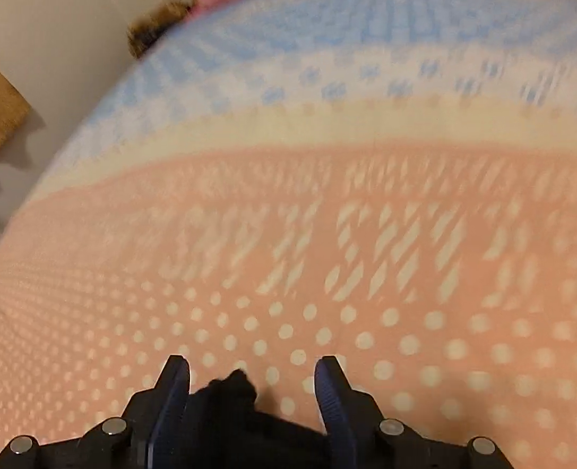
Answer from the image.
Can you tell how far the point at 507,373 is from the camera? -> Approximately 11.8 cm.
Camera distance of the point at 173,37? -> Approximately 91.2 cm.
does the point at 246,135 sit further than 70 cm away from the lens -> No.
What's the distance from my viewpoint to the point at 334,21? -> Approximately 46.6 cm.
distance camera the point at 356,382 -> Approximately 14.4 cm.
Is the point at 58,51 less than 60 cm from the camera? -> No.
